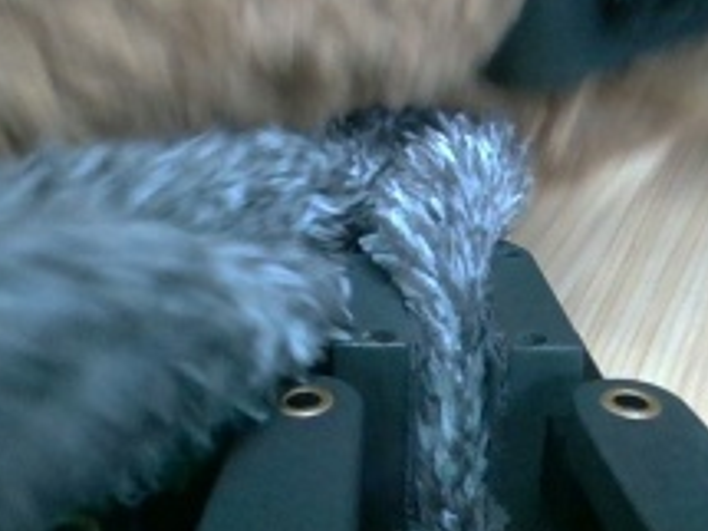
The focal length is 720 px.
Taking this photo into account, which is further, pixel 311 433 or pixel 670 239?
pixel 670 239

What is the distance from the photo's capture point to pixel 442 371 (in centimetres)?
8.9

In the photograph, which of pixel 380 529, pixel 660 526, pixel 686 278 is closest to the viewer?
pixel 660 526

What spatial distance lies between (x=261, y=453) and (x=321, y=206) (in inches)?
1.78

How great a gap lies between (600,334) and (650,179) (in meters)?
0.054

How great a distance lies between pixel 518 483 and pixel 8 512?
0.177 ft

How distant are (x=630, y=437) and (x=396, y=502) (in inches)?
1.11

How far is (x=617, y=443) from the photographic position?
6.8 cm

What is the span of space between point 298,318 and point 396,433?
0.059ft

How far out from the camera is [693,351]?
0.163 meters

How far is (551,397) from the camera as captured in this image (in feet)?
0.271

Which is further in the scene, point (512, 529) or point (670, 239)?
point (670, 239)

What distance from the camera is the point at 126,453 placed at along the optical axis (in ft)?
0.226

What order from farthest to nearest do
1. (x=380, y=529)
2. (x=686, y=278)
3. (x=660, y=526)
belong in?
(x=686, y=278) > (x=380, y=529) > (x=660, y=526)

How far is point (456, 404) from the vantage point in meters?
0.087

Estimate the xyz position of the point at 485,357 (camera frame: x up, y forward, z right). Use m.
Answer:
(-0.012, 0.089, 0.017)

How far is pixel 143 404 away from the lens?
0.071 metres

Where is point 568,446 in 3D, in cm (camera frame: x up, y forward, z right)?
(-1.9, 7.4, 2.3)

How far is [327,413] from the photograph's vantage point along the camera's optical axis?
0.243 feet

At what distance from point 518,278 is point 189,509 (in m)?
0.055

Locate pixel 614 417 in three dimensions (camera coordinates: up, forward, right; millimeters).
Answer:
(-16, 72, 27)

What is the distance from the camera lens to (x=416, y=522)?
0.268 ft

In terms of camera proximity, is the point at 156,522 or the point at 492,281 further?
the point at 492,281
